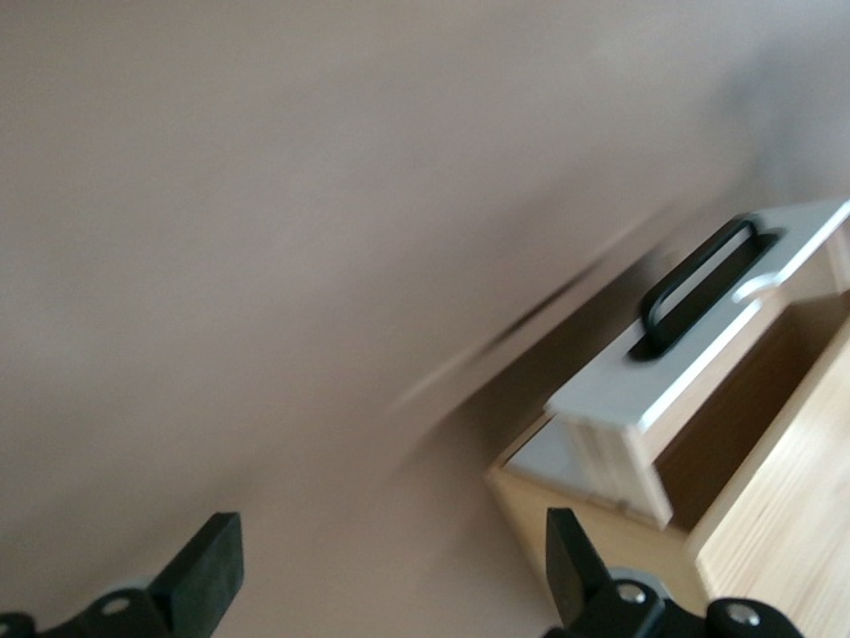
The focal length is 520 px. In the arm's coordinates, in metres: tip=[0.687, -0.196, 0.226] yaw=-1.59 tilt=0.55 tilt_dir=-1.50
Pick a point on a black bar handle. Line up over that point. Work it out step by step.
Black bar handle: at (659, 338)
Going straight down, the gripper lands at: (241, 403)
Offset right in the image ~ 0.256 m
Offset up in the image ~ 0.042 m
Image right, in the arm's axes = (cos(yaw), sin(yaw)) = (cos(-1.59), sin(-1.59)) = (-0.019, -1.000)
Image up, in the arm's axes = (-sin(yaw), cos(yaw)) = (1.000, -0.019)
Move = offset right * image right + offset up * image up = 0.256 * (-0.019, -1.000) + 0.042 * (1.000, -0.019) = (0.037, -0.257) m
Target = tip + move = (0.687, -0.196) + (0.037, -0.257) = (0.724, -0.453) m
Length of the move = sqrt(0.037**2 + (-0.257)**2) = 0.260 m
Lined up to begin with (within 0.02 m)? 0.260 >= 0.02, so no
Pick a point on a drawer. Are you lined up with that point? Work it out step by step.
Drawer: at (697, 461)
Going straight down, the gripper lands at: (241, 403)
Offset right in the image ~ 0.308 m
Offset up in the image ~ -0.058 m
Image right, in the arm's axes = (cos(yaw), sin(yaw)) = (cos(-1.59), sin(-1.59)) = (-0.019, -1.000)
Image up, in the arm's axes = (-sin(yaw), cos(yaw)) = (1.000, -0.019)
Move = offset right * image right + offset up * image up = 0.308 * (-0.019, -1.000) + (-0.058) * (1.000, -0.019) = (-0.064, -0.307) m
Target = tip + move = (0.687, -0.196) + (-0.064, -0.307) = (0.623, -0.503) m
Length of the move = sqrt((-0.064)**2 + (-0.307)**2) = 0.314 m
Lined up (within 0.02 m)? 0.314 >= 0.02, so no
